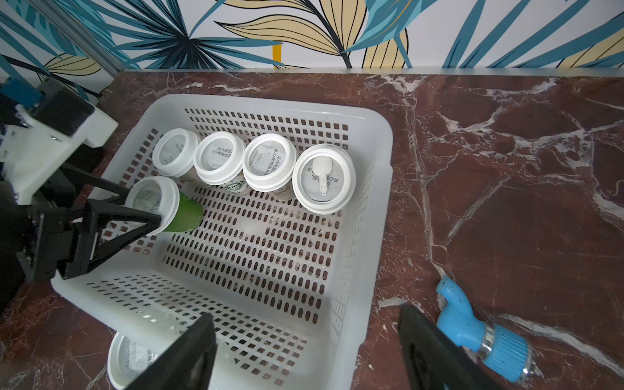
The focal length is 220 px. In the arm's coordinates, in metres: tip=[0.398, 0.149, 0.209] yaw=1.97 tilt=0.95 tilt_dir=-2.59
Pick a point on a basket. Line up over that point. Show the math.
Basket: pixel (274, 267)
Going straight down, the gripper lands at: (333, 314)
Error right in the image ≈ -0.085 m
Error up in the image ≈ 0.051 m
Image right, in the arm's axes = (cos(yaw), sin(yaw)) = (cos(1.97), sin(1.97)) = (-0.389, 0.921)
Image up, in the arm's axes = (-sin(yaw), cos(yaw)) = (-0.921, -0.389)
Move = error right · image right + error up · image up = -0.085 · (-0.389, 0.921) + 0.051 · (-0.921, -0.389) = (-0.014, -0.098) m
Goal = tip + move = (0.398, 0.149) + (-0.014, -0.098) = (0.384, 0.051) m
Length of the move = √((-0.014)² + (-0.098)²) = 0.099 m
Lined up before moving (within 0.02 m)? 0.099 ≥ 0.02, so no
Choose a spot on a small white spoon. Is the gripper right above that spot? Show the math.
Small white spoon: pixel (321, 163)
Going straight down, the gripper lands at: (333, 314)
Error right in the image ≈ -0.006 m
Error up in the image ≈ 0.143 m
Image right, in the arm's axes = (cos(yaw), sin(yaw)) = (cos(1.97), sin(1.97)) = (-0.389, 0.921)
Image up, in the arm's axes = (-sin(yaw), cos(yaw)) = (-0.921, -0.389)
Move = error right · image right + error up · image up = -0.006 · (-0.389, 0.921) + 0.143 · (-0.921, -0.389) = (-0.129, -0.061) m
Goal = tip + move = (0.398, 0.149) + (-0.129, -0.061) = (0.269, 0.088) m
Length of the move = √((-0.129)² + (-0.061)²) = 0.143 m
Lined up (within 0.02 m)? 0.143 ≥ 0.02, so no
